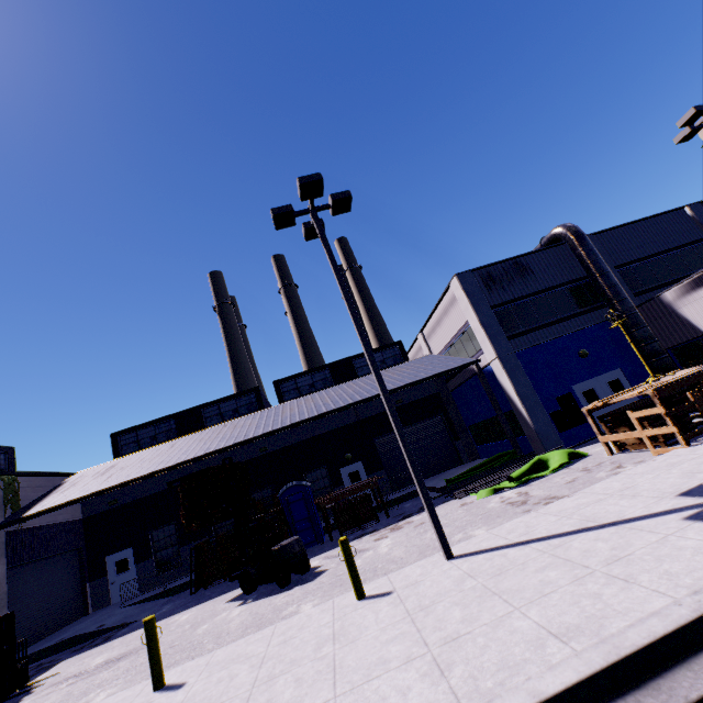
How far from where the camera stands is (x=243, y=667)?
614cm

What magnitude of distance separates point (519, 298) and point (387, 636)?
17.7m

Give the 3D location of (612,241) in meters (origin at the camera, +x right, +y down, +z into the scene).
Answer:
(15.39, -6.51, 20.73)

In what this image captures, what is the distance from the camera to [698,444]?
9078mm

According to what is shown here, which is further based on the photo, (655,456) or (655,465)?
(655,456)

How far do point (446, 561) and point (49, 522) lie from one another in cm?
2148

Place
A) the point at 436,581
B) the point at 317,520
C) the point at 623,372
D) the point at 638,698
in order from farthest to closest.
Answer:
the point at 623,372 > the point at 317,520 > the point at 436,581 > the point at 638,698

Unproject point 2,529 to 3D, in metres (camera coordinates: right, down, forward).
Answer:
(-15.51, 7.94, 15.63)

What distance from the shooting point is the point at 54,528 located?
61.2 ft

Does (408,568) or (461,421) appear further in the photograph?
(461,421)

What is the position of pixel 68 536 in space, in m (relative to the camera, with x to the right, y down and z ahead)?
(-15.63, 10.23, 19.42)

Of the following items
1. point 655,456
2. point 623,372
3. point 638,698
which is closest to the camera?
point 638,698

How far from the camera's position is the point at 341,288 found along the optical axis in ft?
31.5

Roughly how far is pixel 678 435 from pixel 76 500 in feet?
73.2

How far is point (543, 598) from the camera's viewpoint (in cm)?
479

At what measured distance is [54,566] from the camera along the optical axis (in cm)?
1816

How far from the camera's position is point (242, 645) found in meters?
7.16

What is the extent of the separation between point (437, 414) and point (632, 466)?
1438 cm

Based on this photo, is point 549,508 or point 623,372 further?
point 623,372

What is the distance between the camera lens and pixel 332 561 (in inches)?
472

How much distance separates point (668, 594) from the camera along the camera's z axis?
12.9ft

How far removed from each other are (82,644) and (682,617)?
1964 centimetres

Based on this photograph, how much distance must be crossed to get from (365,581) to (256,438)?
9.79m
